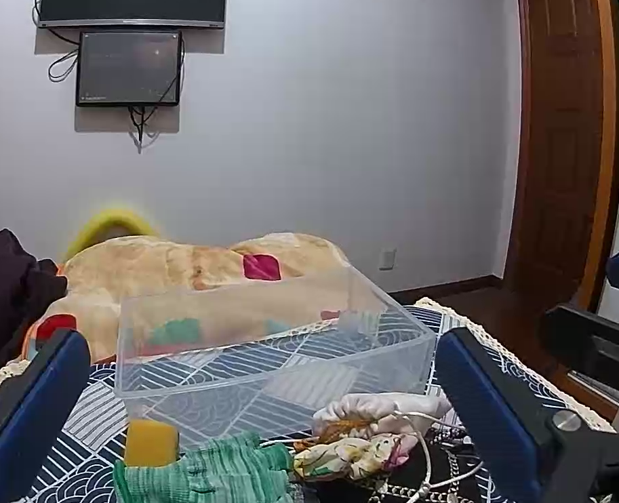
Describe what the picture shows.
A clear plastic bin sits on a blue and white patterned cloth with a yellow block, a green striped knit item and a bundle of fabric in front of it, and a beige blanket and a pale wall behind.

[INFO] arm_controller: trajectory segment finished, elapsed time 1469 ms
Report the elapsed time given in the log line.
The elapsed time is 1469 ms.

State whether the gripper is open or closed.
The gripper is open.

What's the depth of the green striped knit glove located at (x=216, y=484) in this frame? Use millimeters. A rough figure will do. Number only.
213

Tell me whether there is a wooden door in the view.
Yes, there is.

